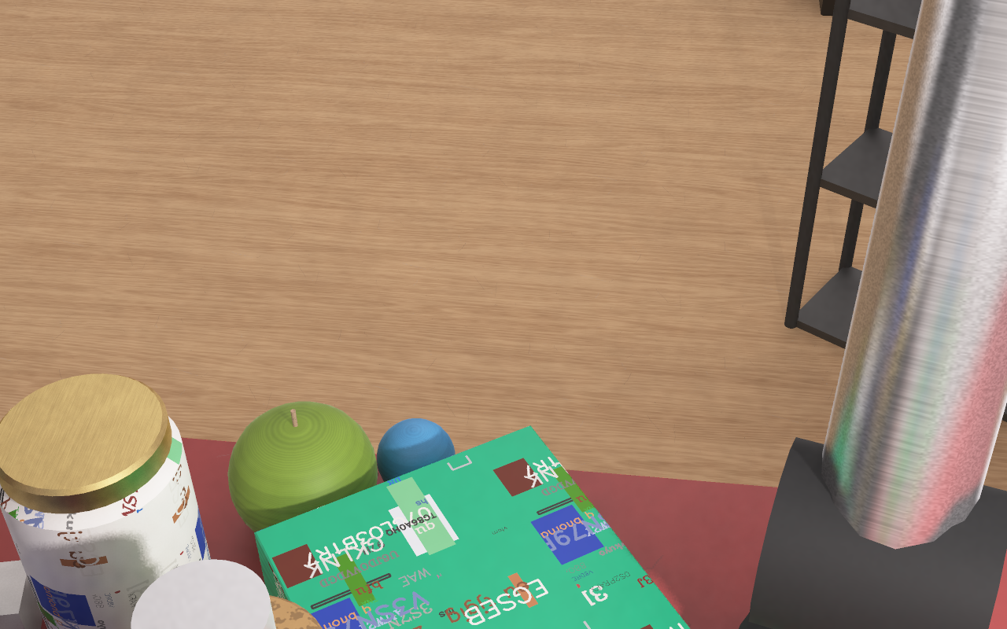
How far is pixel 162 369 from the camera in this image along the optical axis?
200.9 cm

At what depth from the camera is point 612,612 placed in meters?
0.58

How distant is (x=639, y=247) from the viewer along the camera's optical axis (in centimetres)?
223.0

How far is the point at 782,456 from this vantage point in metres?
1.84

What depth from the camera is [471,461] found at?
25.67 inches

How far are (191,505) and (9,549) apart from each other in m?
0.15

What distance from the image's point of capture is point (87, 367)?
201.4 cm

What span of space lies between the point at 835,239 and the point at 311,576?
1785mm

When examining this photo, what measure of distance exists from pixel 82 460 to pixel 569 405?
1400 mm

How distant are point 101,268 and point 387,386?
23.22 inches

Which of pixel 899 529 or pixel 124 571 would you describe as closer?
pixel 899 529

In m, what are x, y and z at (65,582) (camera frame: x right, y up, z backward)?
(-0.195, -0.119, -0.580)

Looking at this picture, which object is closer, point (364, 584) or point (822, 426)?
point (364, 584)

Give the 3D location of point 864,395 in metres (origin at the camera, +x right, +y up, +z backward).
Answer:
(0.135, -0.030, -0.486)

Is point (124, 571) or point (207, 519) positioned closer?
point (124, 571)

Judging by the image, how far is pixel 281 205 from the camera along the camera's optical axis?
2.35m

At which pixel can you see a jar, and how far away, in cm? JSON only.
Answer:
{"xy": [96, 498], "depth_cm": 55.3}

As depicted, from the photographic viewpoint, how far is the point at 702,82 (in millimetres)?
2659
